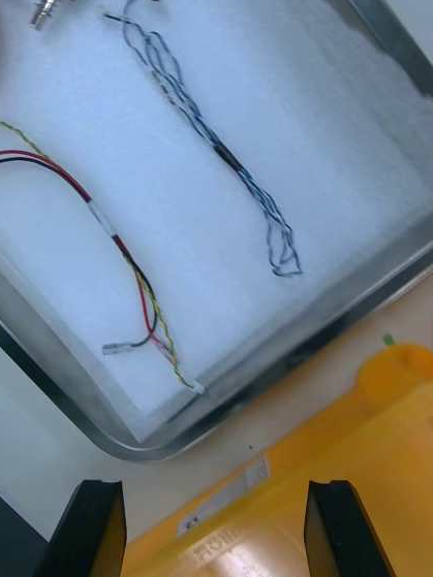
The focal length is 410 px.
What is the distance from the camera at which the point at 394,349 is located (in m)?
0.239

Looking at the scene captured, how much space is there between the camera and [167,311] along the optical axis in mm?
245

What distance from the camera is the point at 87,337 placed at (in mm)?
255

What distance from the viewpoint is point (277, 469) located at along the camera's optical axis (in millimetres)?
215

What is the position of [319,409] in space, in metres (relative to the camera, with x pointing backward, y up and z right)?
(-0.253, -0.076, 0.065)

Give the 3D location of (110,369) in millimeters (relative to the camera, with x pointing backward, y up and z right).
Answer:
(-257, -51, -67)

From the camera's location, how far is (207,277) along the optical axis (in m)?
0.238

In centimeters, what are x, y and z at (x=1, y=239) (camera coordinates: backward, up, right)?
(-24.7, 2.9, -13.0)

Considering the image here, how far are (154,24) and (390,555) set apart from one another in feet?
1.167

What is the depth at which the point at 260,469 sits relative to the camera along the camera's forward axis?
0.777 feet

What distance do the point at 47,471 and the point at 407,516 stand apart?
244 millimetres

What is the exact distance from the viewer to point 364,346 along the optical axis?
0.242 m

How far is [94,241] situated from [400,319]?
0.607 ft

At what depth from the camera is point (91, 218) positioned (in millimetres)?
238

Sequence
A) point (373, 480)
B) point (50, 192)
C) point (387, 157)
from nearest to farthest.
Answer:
point (387, 157) < point (50, 192) < point (373, 480)

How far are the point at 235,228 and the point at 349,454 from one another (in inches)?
5.09

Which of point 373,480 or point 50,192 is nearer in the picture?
point 50,192

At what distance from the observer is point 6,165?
23.7 centimetres

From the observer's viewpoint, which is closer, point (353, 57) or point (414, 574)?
point (353, 57)

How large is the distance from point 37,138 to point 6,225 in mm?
55

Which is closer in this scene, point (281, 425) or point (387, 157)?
point (387, 157)

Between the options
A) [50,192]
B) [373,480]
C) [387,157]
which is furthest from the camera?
[373,480]

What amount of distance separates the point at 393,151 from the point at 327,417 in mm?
154
